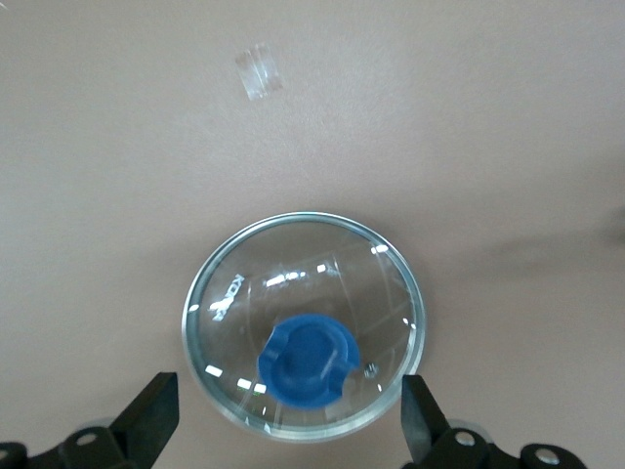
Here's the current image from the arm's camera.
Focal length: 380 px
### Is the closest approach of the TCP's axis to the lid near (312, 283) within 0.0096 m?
no

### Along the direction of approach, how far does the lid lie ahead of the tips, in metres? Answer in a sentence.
Ignoring sideways offset, the lid is ahead of the fingertips along the gripper's pointing direction by 0.105 m.

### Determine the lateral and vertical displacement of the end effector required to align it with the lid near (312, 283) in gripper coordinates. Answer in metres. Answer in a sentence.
To line the gripper up with the lid near (312, 283) in its own frame, it should move 0.008 m to the right and 0.021 m up.

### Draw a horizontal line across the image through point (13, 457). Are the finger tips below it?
No.

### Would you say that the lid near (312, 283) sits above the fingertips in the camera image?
Yes.

